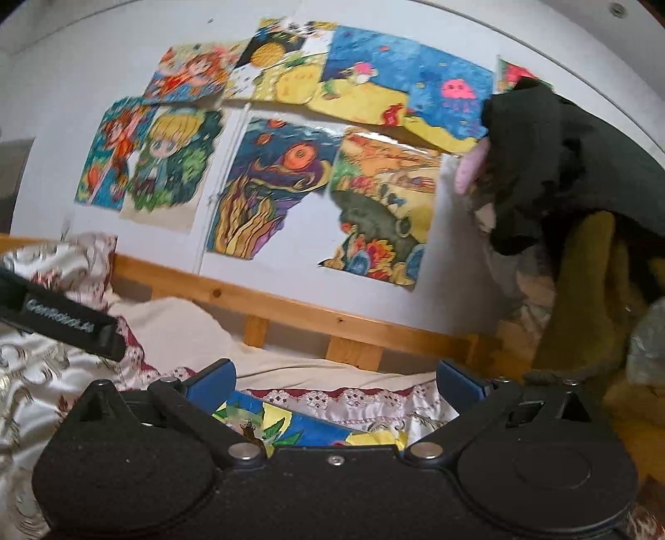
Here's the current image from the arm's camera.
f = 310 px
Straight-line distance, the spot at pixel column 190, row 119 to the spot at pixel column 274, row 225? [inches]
16.3
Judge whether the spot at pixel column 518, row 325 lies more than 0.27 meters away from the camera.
Yes.
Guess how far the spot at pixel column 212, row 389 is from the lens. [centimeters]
10.6
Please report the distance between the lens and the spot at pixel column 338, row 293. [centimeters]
72.5
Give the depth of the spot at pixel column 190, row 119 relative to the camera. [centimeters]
70.5
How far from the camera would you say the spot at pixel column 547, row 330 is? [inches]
12.6
